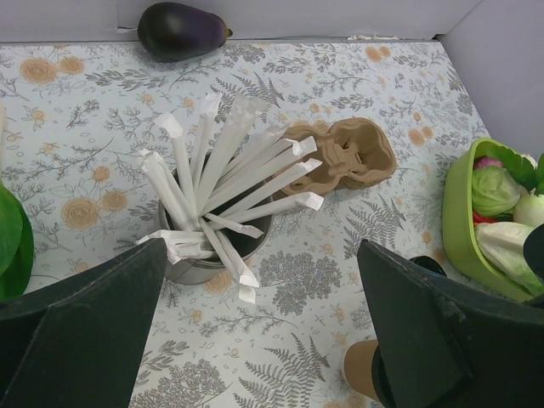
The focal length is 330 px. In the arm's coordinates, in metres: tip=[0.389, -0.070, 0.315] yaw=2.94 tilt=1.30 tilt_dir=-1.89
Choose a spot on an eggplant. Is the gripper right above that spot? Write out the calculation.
Eggplant: at (176, 31)
Spot straight below the gripper: (172, 310)
Offset right in the picture ≈ -0.046 m
Offset up in the picture ≈ 0.358 m
Picture right, in the arm's axes = (cos(yaw), sin(yaw)) = (cos(2.94), sin(2.94)) = (-0.980, 0.200)
Picture up, in the arm's axes = (-sin(yaw), cos(yaw)) = (-0.200, -0.980)
Move = offset right * picture right + offset up * picture up = -0.046 * (-0.980, 0.200) + 0.358 * (-0.200, -0.980) = (-0.027, -0.360) m
New position = tip + move = (0.389, -0.070) + (-0.027, -0.360) = (0.362, -0.430) m
Distance to move = sqrt((-0.027)^2 + (-0.360)^2) = 0.361 m
Lined up (within 0.02 m)? 0.361 >= 0.02, so no
